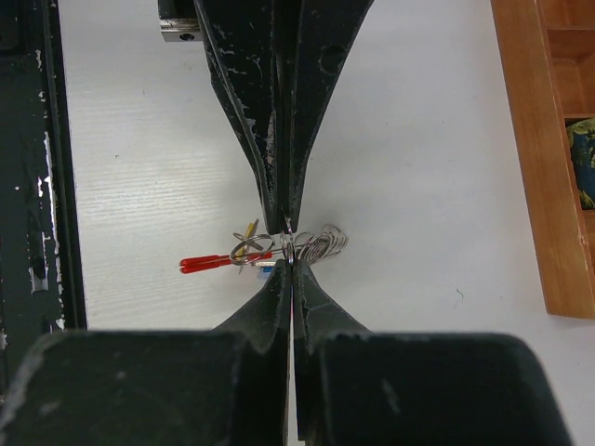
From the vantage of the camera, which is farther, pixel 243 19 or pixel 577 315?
pixel 577 315

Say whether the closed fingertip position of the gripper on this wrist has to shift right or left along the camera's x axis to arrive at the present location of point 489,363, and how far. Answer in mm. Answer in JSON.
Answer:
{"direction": "right", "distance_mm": 19}

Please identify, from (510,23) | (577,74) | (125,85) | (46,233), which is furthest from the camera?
(577,74)

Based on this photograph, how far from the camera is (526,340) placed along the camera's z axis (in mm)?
325

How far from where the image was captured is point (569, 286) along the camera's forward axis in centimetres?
30.7

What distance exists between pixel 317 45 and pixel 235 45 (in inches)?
0.91

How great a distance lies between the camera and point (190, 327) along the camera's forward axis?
27.7cm

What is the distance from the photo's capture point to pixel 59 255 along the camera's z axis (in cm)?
26.7

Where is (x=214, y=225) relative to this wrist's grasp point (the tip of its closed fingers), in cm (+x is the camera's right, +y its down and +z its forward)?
(-6.5, -1.6, 14.1)

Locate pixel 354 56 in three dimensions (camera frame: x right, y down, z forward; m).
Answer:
(0.053, -0.155, 0.334)

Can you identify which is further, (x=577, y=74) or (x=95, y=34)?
(x=577, y=74)

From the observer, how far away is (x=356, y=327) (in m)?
0.081

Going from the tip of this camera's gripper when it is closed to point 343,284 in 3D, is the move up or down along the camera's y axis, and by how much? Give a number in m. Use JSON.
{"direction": "down", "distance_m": 0.034}

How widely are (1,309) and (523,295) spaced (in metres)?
0.426

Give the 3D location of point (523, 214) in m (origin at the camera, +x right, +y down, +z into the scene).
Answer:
(0.216, -0.010, 0.343)

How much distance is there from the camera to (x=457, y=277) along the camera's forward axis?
0.322 metres

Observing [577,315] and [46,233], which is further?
[577,315]

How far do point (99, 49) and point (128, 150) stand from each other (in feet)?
0.292

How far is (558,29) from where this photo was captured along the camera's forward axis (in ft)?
1.067

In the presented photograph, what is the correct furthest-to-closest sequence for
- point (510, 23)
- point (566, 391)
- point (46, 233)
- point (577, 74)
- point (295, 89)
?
point (577, 74)
point (510, 23)
point (566, 391)
point (46, 233)
point (295, 89)

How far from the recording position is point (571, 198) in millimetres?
299

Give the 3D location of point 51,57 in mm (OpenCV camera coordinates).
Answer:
(-196, -134, 287)

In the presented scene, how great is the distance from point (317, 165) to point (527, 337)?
0.804 ft

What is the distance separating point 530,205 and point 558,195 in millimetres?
31

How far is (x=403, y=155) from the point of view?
0.329 m

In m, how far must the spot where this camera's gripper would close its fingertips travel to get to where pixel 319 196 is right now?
0.166

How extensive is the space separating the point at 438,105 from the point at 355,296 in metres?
0.197
